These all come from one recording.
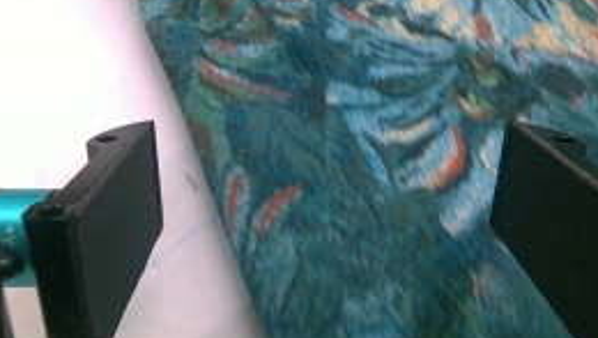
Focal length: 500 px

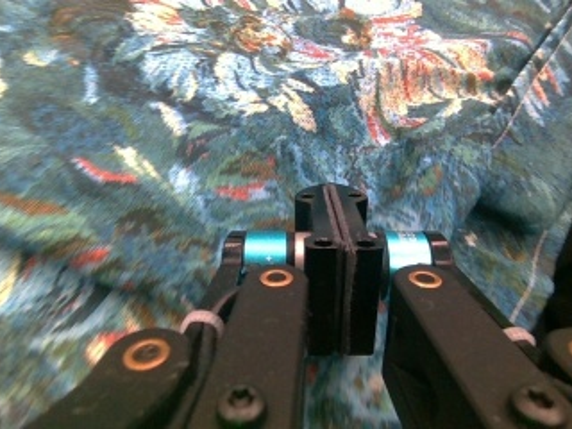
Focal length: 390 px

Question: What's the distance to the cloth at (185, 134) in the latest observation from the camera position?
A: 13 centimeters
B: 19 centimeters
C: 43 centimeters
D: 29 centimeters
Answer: A

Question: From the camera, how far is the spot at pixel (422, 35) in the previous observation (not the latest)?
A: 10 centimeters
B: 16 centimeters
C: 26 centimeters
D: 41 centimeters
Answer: B

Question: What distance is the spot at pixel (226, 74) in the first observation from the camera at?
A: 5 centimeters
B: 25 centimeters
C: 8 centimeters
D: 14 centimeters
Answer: D

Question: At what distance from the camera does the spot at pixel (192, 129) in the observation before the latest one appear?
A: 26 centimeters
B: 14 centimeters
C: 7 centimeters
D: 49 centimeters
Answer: B

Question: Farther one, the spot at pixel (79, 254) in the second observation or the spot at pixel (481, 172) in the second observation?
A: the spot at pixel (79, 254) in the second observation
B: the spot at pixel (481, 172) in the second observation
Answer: B

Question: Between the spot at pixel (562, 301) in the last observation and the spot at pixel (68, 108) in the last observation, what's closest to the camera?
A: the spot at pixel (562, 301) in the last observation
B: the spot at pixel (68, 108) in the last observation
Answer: B

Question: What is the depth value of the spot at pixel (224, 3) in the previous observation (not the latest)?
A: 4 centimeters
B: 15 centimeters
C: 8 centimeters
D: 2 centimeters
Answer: B

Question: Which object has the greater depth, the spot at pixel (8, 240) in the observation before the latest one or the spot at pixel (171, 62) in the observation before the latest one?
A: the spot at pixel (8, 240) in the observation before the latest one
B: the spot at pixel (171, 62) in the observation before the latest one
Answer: B

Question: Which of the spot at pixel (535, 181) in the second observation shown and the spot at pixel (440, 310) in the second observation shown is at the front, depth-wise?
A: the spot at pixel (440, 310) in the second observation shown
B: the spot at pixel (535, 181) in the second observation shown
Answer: A

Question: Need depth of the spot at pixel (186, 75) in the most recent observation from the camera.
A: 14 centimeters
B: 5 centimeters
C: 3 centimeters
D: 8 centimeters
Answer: A

